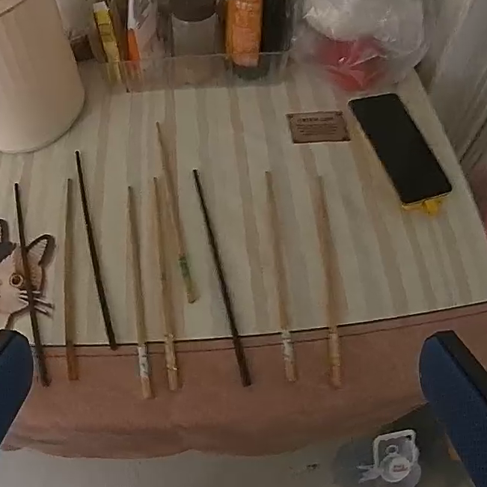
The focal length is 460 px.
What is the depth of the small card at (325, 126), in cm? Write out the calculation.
True size ≈ 8.9 cm
Edges: (288, 129), (347, 125)
Apparent size = √((347 - 288)² + (129 - 125)²) = 59 px
Distance from the camera = focal length × true size / apparent size = 460 × 8.9 / 59 = 69.4 cm
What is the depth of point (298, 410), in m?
0.457
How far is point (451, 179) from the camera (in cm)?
61.3
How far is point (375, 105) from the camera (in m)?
0.652
